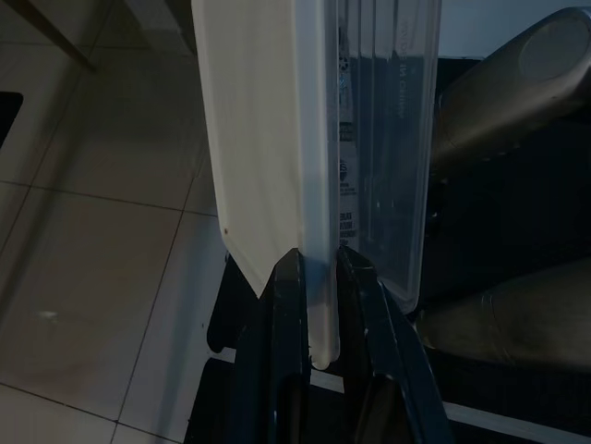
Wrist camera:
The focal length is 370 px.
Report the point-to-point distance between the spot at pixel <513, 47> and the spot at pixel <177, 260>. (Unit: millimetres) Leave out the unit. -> 894
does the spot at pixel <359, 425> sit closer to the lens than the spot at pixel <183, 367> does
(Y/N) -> Y
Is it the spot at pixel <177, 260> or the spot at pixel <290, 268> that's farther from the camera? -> spot at pixel <177, 260>
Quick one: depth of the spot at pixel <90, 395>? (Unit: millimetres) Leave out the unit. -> 920
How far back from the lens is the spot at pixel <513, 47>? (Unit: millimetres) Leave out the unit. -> 342
